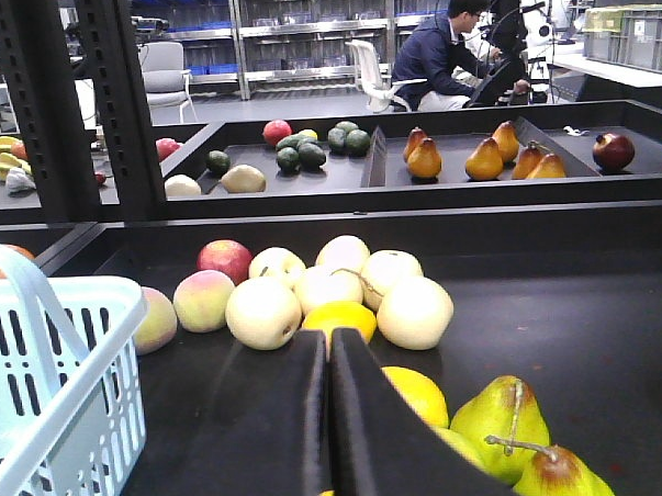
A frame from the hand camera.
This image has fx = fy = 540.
Input: closer one? the pale blue basket at column 40, row 359 / the surface at column 433, row 177
Output: The pale blue basket at column 40, row 359.
Input: Please report the distance between the lens and the surface at column 58, row 471.
Output: 13.4 in.
Input: In this picture, how far from the camera is the surface at column 168, row 155?
Output: 53.9 in.
Input: In three-dimensional space, how far apart are the surface at column 58, row 471 and the pale blue basket at column 40, row 359?
Output: 2.9 in.
Input: Does the gap between the lens and the surface at column 559, row 114 exceed 40 in? Yes or no?
Output: Yes.
Input: Could you estimate how far the surface at column 647, row 341 is from the camera?
Output: 23.5 in.
Input: Estimate the camera's range to the surface at column 588, row 268.
Output: 30.1 in.
Input: How long would a straight line from the surface at column 433, row 177 to the surface at column 588, row 268 be?
Output: 18.9 in.
